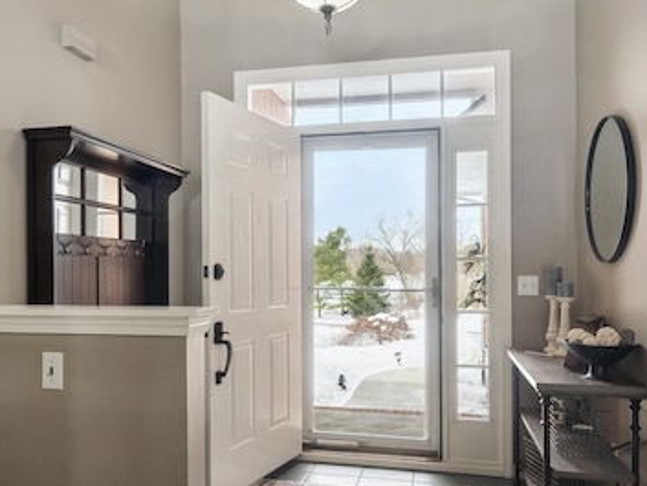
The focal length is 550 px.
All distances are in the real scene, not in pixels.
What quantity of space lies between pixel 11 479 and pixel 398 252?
2486 millimetres

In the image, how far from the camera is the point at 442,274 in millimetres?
3394

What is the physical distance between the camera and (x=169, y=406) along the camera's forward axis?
62.7 inches

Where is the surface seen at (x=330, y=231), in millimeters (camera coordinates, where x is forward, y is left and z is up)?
(3683, -48, 62)

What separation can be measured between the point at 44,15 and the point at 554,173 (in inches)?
108

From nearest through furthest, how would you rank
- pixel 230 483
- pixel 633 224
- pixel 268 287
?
1. pixel 633 224
2. pixel 230 483
3. pixel 268 287

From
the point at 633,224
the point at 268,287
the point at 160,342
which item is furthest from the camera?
the point at 268,287

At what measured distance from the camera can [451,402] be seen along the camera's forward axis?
3.30 meters

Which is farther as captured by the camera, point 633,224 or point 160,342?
point 633,224

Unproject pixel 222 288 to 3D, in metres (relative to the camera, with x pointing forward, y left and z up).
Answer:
(2.86, 0.53, -0.25)

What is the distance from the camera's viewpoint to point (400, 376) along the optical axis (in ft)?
11.6

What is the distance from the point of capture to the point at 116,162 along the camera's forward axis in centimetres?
280

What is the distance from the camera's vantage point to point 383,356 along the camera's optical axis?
3558 millimetres

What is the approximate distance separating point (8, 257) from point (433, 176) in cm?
241

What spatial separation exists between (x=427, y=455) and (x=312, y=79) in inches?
98.5

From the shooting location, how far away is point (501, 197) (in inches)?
129

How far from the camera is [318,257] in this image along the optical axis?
3.69m

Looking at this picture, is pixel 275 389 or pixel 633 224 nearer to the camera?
pixel 633 224

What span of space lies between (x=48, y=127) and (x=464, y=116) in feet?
7.46

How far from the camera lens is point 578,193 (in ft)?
10.3

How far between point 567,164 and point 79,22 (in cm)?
271

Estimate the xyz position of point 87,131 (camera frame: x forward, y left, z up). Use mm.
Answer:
(2631, 1115, 517)

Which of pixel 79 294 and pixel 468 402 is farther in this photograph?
pixel 468 402
